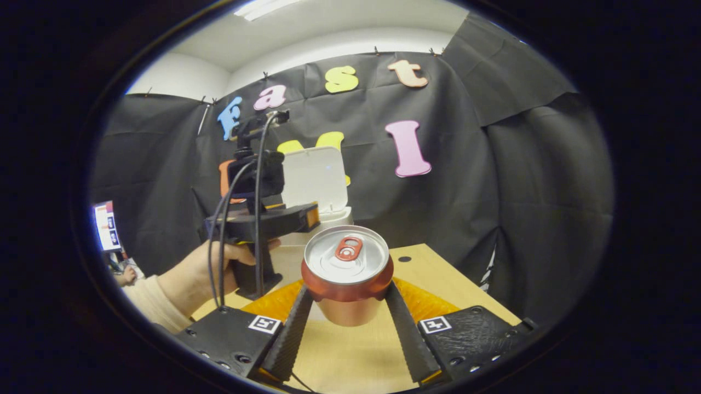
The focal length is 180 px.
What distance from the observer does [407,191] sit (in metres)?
0.743

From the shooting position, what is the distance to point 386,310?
0.360 metres

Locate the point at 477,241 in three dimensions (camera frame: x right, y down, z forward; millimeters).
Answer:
(612, 215, 685)

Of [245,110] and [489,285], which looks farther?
[245,110]

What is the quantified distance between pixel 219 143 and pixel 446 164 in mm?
1361

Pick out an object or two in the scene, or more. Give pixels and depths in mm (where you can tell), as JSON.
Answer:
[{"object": "pop can", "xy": [346, 273], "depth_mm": 98}, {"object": "bin", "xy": [328, 219]}, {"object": "desktop", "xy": [438, 279], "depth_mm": 454}]

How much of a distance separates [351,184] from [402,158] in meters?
0.261

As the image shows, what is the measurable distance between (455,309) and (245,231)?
173mm

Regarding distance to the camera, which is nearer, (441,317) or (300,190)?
(441,317)

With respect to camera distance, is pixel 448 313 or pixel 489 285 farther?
pixel 489 285

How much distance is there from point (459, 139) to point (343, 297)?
2.871 feet

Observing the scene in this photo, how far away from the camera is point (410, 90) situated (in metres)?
0.698

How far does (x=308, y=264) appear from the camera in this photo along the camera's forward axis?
0.102 m

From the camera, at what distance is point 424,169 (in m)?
0.707

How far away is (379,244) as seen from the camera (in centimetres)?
11.5

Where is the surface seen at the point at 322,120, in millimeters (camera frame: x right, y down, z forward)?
(-161, -479, 791)

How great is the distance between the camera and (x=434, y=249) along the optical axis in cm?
75.5

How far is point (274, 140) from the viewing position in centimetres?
81.5
